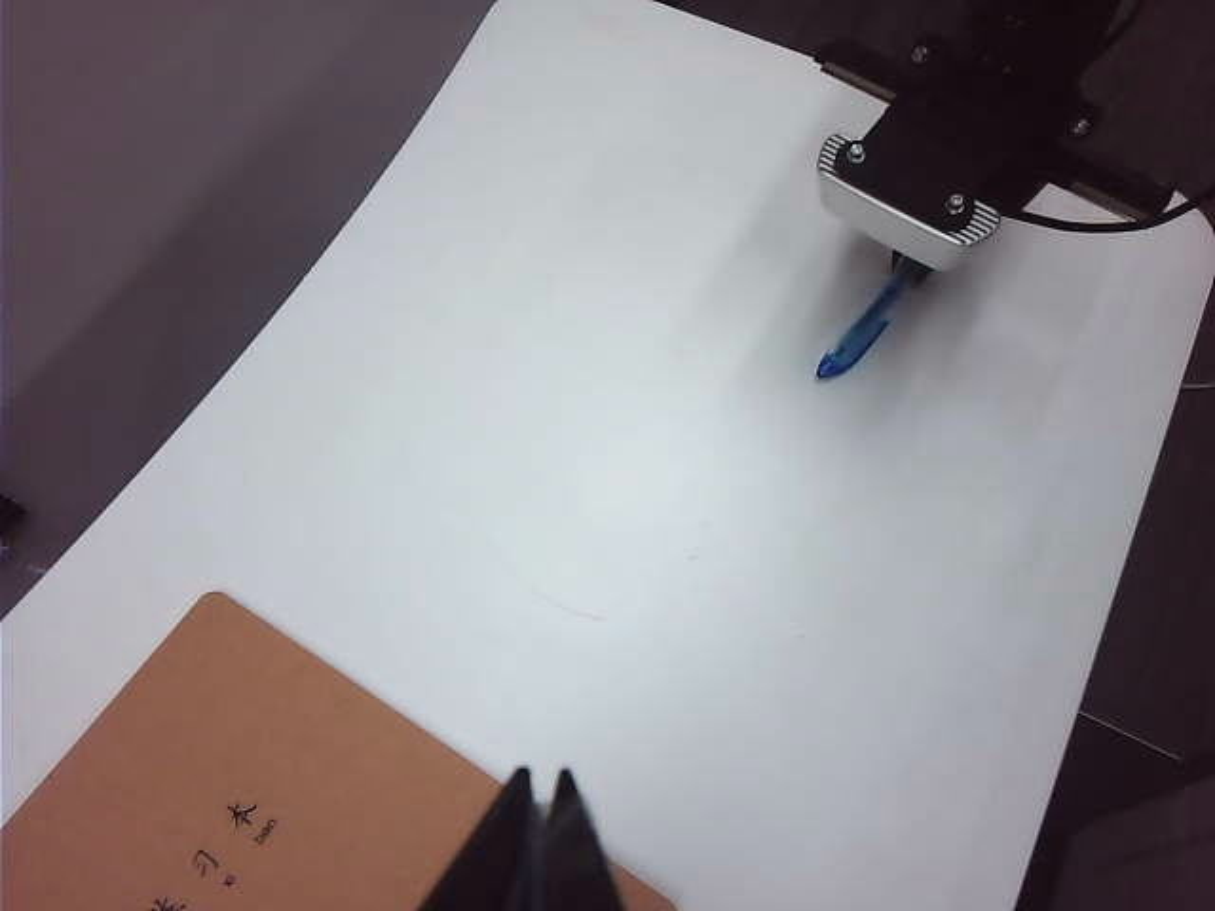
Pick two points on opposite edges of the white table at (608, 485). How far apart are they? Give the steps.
Real size: about 44.0 cm
Edge pixels: (235, 368), (1097, 639)
Size in pixels = sqrt((1097 - 235)^2 + (639 - 368)^2) = 904 px
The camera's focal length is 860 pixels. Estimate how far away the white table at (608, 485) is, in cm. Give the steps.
Depth = focal length * real size / size in pixels = 860 * 44.0 / 904 = 41.9 cm
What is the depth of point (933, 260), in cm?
34.4
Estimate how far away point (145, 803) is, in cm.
36.0
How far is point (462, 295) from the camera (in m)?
0.475
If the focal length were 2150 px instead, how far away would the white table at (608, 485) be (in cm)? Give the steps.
Depth = focal length * real size / size in pixels = 2150 * 44.0 / 904 = 104.6 cm
